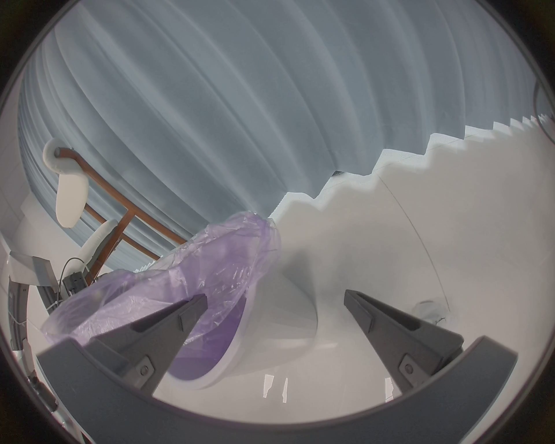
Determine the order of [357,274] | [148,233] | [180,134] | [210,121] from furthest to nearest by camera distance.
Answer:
[148,233], [180,134], [210,121], [357,274]

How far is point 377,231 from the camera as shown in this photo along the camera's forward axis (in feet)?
1.061

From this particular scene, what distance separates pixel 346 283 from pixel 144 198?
2.530 feet

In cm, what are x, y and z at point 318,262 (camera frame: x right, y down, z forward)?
(10.7, 9.9, 36.3)

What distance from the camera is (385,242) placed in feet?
0.968

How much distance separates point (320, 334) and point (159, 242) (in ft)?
3.228

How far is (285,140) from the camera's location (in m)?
0.340

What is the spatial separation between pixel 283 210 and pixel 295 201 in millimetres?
59

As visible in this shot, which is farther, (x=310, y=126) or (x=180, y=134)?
(x=180, y=134)

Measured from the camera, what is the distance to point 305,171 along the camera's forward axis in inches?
15.99

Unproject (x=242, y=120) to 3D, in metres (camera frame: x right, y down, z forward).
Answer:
(-0.100, -0.298, 0.382)

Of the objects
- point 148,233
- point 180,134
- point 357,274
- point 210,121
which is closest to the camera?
point 357,274

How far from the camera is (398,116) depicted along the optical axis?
29.3 cm

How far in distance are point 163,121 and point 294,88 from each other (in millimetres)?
431

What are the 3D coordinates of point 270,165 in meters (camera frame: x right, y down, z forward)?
(-0.022, -0.197, 0.494)

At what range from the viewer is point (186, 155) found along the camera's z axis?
44.7 cm

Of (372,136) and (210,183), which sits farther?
(210,183)

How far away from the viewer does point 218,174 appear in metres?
0.538

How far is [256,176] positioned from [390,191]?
41.5 centimetres

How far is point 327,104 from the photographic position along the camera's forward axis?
0.299 meters

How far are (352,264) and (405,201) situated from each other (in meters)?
0.225

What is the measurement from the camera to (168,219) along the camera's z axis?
586 millimetres
